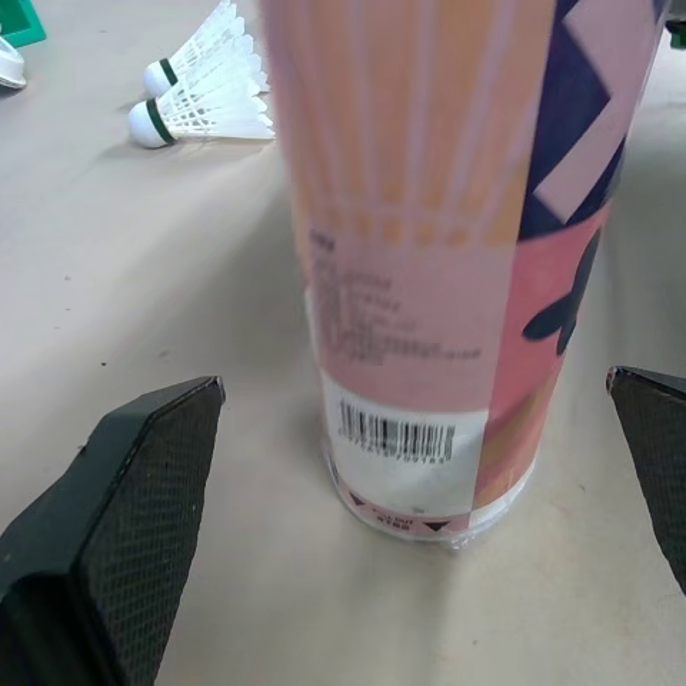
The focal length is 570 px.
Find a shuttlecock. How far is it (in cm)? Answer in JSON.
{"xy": [216, 103], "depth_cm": 31.3}
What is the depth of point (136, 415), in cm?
7.7
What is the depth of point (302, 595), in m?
0.135
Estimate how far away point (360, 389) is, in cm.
11.0
